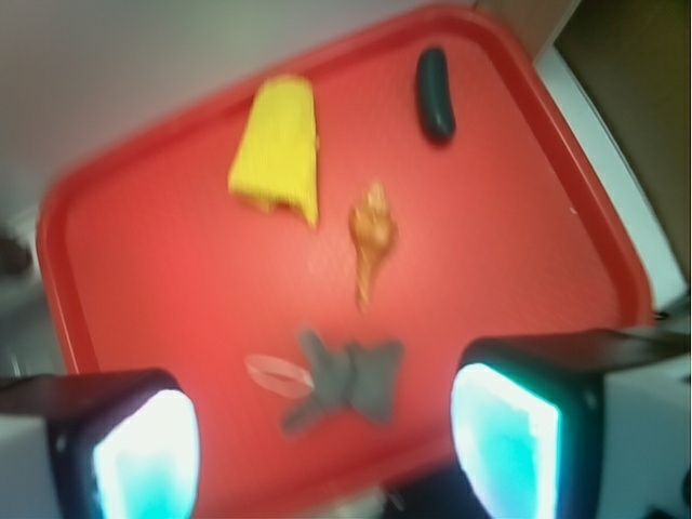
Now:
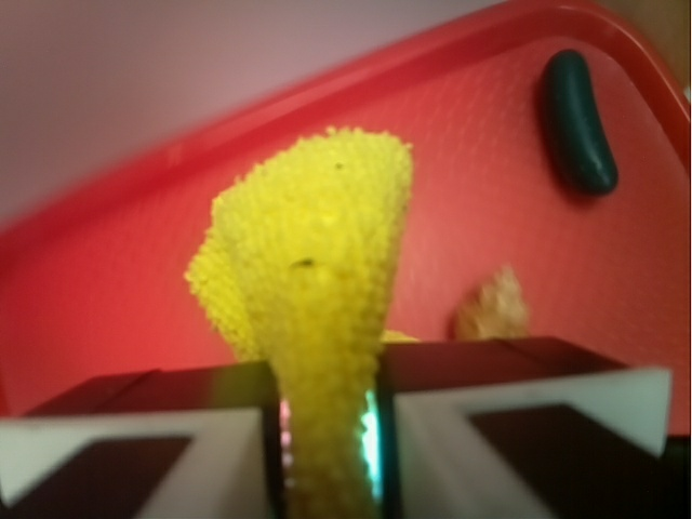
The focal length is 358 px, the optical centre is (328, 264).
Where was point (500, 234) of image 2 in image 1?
[383, 164]
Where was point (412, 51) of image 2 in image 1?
[339, 48]
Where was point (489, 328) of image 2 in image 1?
[362, 214]
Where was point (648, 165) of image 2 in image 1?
[490, 122]
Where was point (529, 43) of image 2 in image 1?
[418, 42]
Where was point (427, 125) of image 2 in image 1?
[345, 97]
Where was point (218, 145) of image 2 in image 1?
[215, 107]
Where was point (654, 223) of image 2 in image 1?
[489, 159]
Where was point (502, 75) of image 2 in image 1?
[396, 64]
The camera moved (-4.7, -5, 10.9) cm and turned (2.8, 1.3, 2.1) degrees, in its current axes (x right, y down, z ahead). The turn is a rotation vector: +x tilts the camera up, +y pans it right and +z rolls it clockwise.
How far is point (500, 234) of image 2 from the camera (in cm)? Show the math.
In image 1: (383, 164)
Lens distortion: small
Without the rotation = (383, 164) rotated by (-2.8, -1.3, -2.1) degrees = (371, 181)
Shift in x = 371 - 500 = -129 px
Pixels from centre = 371 - 328 = 43 px
Depth = (focal length * move right - pixels from centre * move ahead) / shift = (358 * (-4.7) - 43 * 10.9) / (-129) = (-1682.6 - 468.7) / (-129) = -2151.3 / (-129) = 16.7 cm
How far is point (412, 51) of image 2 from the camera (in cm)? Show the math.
In image 1: (339, 48)
Lens distortion: too large to triangulate
Depth ~ 17.8 cm
